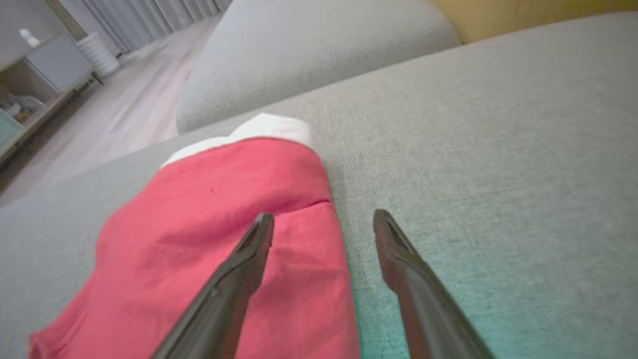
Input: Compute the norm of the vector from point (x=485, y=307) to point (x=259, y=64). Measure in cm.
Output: 47
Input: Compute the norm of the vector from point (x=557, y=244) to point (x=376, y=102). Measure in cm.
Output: 17
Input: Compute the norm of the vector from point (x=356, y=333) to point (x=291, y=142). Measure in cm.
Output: 11
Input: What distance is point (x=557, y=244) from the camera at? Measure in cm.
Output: 11
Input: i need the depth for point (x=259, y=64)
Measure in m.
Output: 0.44
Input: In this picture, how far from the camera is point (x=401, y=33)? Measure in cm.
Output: 39
